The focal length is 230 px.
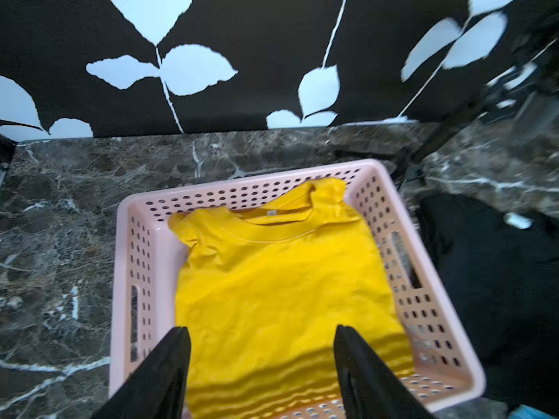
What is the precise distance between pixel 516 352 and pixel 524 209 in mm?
251

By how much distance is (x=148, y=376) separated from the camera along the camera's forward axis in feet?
0.213

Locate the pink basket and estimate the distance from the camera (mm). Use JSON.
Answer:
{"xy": [124, 254], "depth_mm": 234}

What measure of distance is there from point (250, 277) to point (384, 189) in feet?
0.691

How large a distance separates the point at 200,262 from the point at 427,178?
41.7cm

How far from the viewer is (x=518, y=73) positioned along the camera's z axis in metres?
0.230

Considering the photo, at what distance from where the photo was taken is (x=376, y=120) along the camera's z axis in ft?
1.613

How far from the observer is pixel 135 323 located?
0.256 m

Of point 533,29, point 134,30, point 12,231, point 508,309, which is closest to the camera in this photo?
point 533,29

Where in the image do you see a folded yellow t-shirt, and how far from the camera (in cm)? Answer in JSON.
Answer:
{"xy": [276, 283], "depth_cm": 31.3}

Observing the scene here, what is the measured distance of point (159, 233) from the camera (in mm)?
326

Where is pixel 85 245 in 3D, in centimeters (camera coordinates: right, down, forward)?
(-26.9, 4.7, 30.6)

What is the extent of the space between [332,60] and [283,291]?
321mm

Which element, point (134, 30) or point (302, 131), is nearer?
point (134, 30)

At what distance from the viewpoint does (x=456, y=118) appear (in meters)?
0.261

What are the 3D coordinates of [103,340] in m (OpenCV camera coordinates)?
(-0.212, 0.148, 0.269)

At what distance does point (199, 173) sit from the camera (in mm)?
377

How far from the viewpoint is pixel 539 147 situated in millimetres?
526

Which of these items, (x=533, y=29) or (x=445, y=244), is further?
(x=445, y=244)
